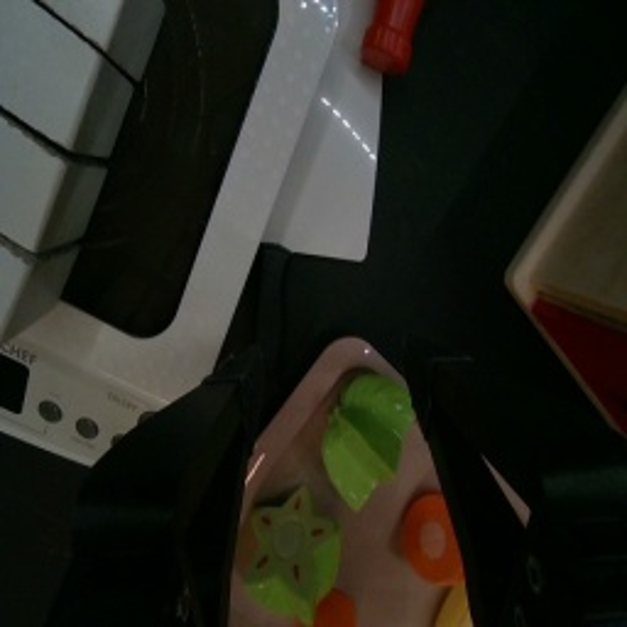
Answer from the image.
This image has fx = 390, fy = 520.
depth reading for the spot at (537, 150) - 8 inches.
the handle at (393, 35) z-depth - 6 inches.
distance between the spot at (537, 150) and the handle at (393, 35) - 4 inches.
